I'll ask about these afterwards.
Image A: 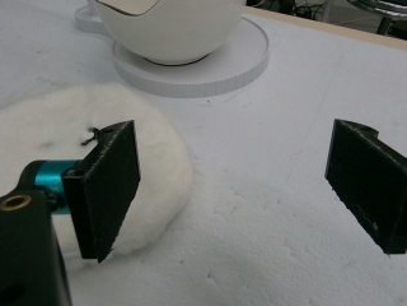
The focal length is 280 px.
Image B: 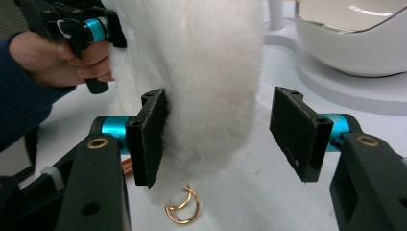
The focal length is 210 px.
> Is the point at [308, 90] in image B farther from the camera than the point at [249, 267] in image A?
yes
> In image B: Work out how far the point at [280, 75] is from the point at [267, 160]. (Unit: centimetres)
11.9
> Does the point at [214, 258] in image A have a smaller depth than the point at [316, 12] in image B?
yes
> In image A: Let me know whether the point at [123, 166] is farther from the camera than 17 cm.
no
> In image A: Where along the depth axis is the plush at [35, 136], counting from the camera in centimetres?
22.2
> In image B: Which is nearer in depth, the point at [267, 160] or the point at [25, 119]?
point at [267, 160]
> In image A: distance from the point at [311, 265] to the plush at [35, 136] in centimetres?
21.9
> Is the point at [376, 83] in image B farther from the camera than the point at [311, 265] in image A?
yes
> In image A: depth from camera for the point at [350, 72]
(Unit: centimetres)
27.6
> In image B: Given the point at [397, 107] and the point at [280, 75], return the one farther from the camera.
point at [280, 75]
